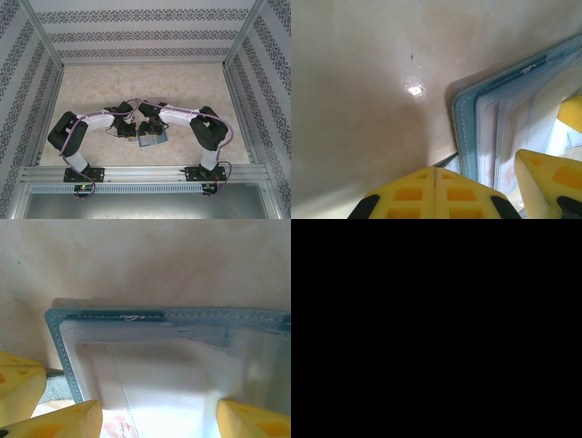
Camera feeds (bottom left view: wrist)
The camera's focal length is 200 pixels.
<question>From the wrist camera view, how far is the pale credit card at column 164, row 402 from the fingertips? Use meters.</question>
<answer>The gap is 0.003m.</answer>
